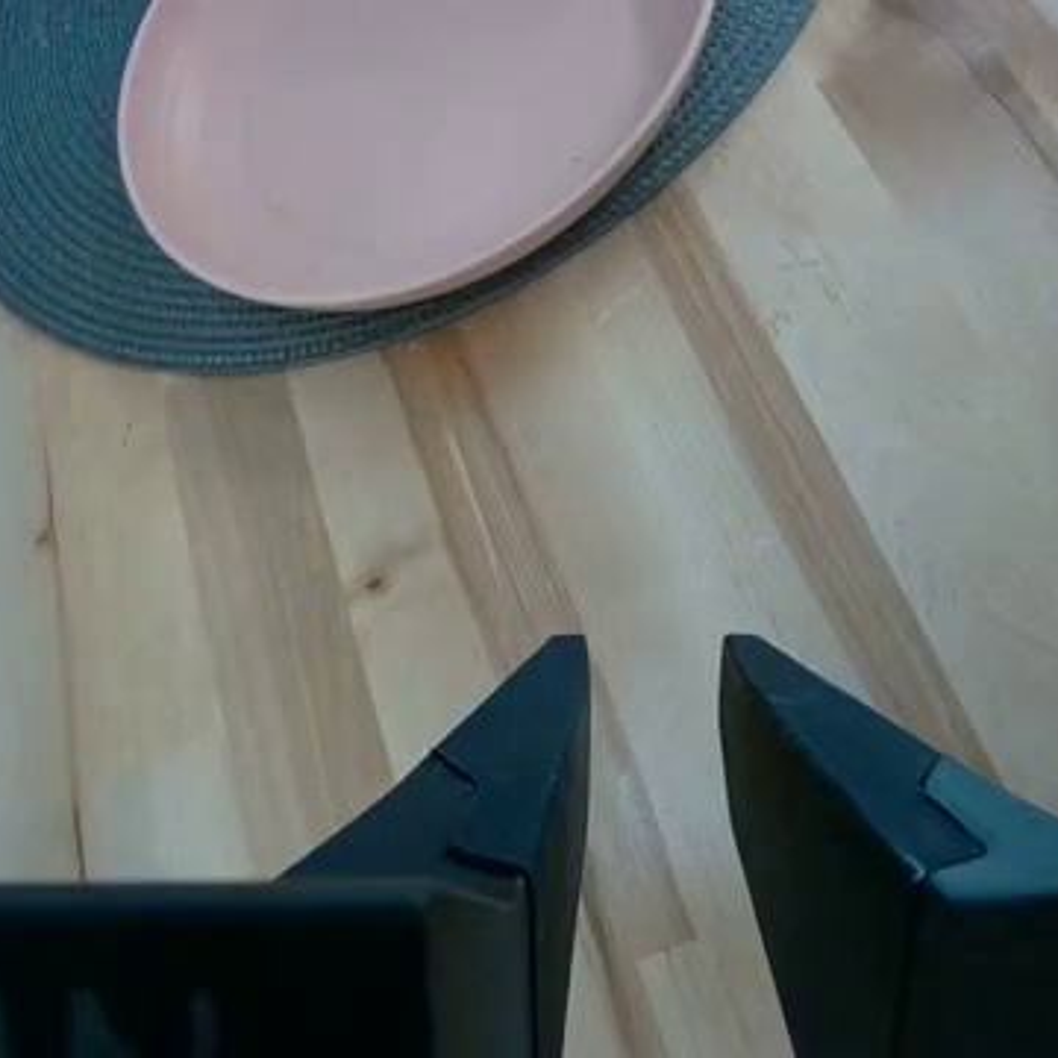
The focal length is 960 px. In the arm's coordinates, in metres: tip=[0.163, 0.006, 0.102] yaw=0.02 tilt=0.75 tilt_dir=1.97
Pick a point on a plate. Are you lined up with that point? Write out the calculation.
Plate: at (368, 142)
Where the gripper would land if lowered vertically: (802, 768)
Error right in the picture: about -0.117 m
Error up in the picture: about 0.188 m
Picture right, in the arm's axes = (cos(yaw), sin(yaw)) = (cos(0.02), sin(0.02)) = (1.000, 0.020)
Picture up, in the arm's axes = (-sin(yaw), cos(yaw)) = (-0.020, 1.000)
Move = error right * picture right + error up * picture up = -0.117 * (1.000, 0.020) + 0.188 * (-0.020, 1.000) = (-0.121, 0.186) m
New position = tip + move = (0.163, 0.006) + (-0.121, 0.186) = (0.042, 0.192) m
Length of the move = sqrt((-0.121)^2 + 0.186^2) = 0.222 m
Lined up (within 0.02 m)? 0.222 >= 0.02, so no
